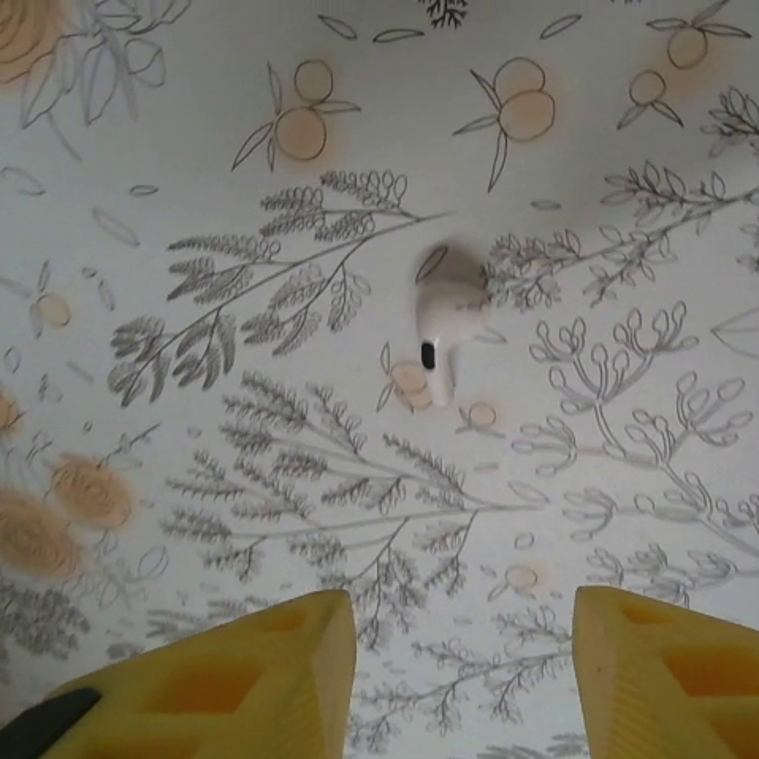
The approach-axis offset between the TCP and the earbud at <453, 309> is 55 mm.
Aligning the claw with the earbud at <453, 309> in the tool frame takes 1 mm left and 30 mm up.
